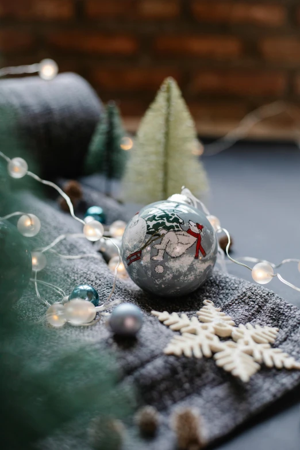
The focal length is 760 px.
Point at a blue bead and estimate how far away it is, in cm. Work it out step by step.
Pixel: (126, 319)
Endpoints: (111, 329), (141, 311)
Size in the image = √((141 - 111)² + (329 - 311)²) = 35 px
Physical size ≈ 2.5 cm
Depth = focal length × physical size / size in the image = 760 × 2.5 / 35 = 54.3 cm
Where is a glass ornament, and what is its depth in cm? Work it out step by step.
Pixel: (169, 247)
Endpoints: (155, 293), (184, 199)
Size in the image = √((184 - 155)² + (293 - 199)²) = 98 px
Physical size ≈ 7.9 cm
Depth = focal length × physical size / size in the image = 760 × 7.9 / 98 = 61.3 cm
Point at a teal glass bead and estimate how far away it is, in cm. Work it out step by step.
Pixel: (85, 293)
Endpoints: (72, 290), (98, 297)
Size in the image = √((98 - 72)² + (297 - 290)²) = 27 px
Physical size ≈ 2.2 cm
Depth = focal length × physical size / size in the image = 760 × 2.2 / 27 = 61.9 cm
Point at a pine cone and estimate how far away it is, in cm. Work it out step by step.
Pixel: (147, 420)
Endpoints: (146, 406), (148, 435)
Size in the image = √((148 - 146)² + (435 - 406)²) = 29 px
Physical size ≈ 1.9 cm
Depth = focal length × physical size / size in the image = 760 × 1.9 / 29 = 49.8 cm
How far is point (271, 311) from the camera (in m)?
0.612
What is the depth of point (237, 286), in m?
0.647
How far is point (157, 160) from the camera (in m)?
0.804
